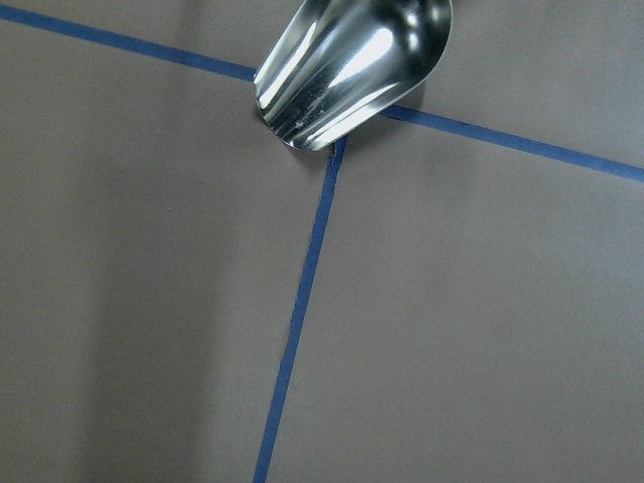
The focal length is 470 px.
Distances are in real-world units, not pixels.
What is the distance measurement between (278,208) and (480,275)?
16.5cm

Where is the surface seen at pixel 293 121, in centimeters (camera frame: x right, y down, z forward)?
(-2.2, -8.6, 33.6)

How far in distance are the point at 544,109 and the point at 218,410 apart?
0.34 m

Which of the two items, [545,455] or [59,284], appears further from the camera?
[545,455]

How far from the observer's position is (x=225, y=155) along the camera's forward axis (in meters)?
0.35

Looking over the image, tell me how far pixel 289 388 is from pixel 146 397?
0.11 meters

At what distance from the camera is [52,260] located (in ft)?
1.13

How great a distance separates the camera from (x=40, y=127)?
1.110 ft

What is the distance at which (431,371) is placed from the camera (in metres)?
0.37

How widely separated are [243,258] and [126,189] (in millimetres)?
100

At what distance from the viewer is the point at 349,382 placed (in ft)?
1.19

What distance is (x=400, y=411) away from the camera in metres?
0.37

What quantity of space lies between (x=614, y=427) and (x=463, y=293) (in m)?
0.17

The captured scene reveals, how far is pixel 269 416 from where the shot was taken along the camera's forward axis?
0.36m

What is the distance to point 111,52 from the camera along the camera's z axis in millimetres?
338

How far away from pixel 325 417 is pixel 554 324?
0.643 feet

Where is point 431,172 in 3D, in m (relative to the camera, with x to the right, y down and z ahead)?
(0.083, -0.052, 0.356)

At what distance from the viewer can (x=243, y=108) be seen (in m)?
0.35

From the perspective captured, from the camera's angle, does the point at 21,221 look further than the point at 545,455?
No

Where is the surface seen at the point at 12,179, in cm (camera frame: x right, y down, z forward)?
(-22.7, -4.4, 34.0)
